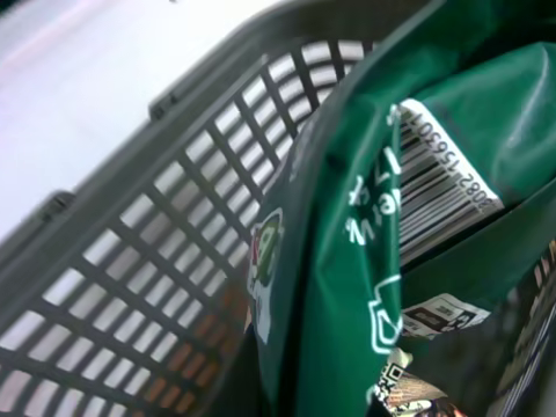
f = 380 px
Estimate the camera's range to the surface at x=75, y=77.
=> Approximately 37.5 centimeters.
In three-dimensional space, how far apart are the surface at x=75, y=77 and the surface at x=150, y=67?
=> About 7.7 centimeters.
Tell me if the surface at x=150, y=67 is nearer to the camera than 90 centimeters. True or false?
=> true
